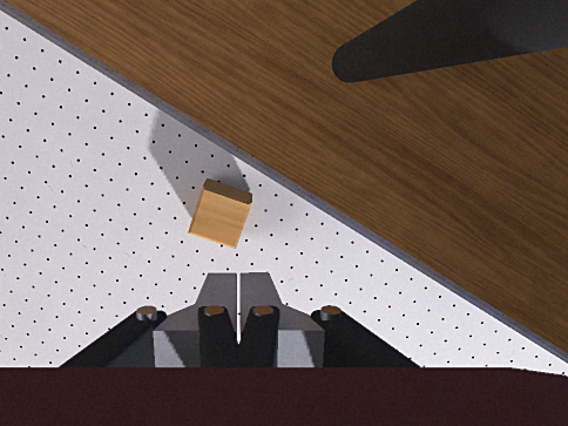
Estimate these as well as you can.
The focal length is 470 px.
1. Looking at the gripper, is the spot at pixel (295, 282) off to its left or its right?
right
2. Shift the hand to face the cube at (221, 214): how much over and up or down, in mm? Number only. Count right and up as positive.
(-8, 2)
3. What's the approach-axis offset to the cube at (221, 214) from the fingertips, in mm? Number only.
86
